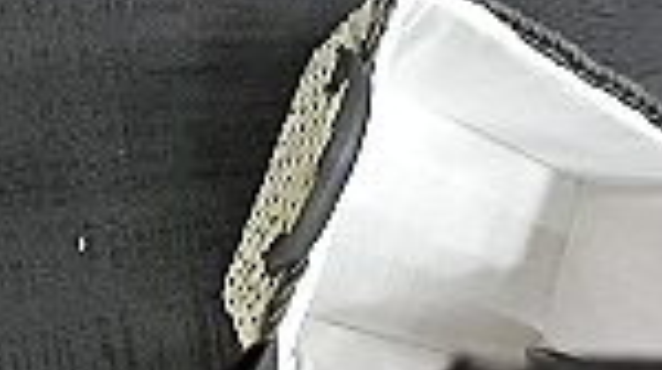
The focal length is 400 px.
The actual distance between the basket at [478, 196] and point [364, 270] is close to 16 cm.
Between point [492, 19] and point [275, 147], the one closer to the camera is point [492, 19].
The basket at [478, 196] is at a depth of 46 cm.
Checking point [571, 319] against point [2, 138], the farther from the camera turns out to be point [571, 319].
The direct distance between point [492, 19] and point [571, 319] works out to 36 cm.
